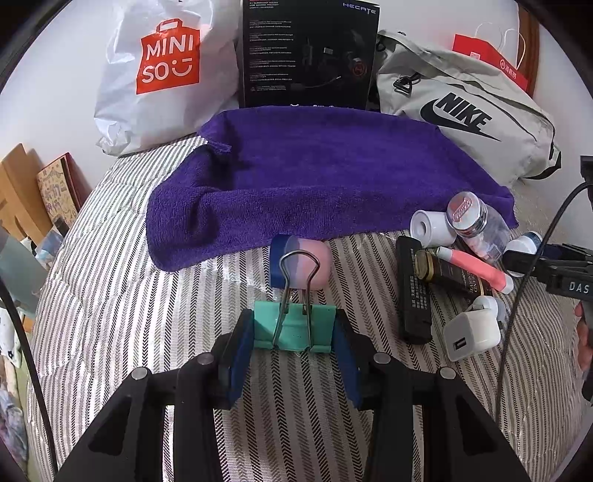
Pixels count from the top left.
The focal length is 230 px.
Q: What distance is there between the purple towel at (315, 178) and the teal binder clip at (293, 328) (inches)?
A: 5.7in
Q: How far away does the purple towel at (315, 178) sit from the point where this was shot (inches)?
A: 8.0in
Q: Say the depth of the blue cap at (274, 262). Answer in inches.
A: 4.9in
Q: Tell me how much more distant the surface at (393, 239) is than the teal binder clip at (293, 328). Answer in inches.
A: 2.2in
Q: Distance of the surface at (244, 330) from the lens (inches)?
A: 3.8in
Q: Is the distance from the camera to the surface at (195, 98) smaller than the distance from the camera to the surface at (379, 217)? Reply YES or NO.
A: NO
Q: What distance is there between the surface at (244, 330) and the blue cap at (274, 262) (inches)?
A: 1.7in
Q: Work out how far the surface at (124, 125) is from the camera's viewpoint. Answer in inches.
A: 8.5in
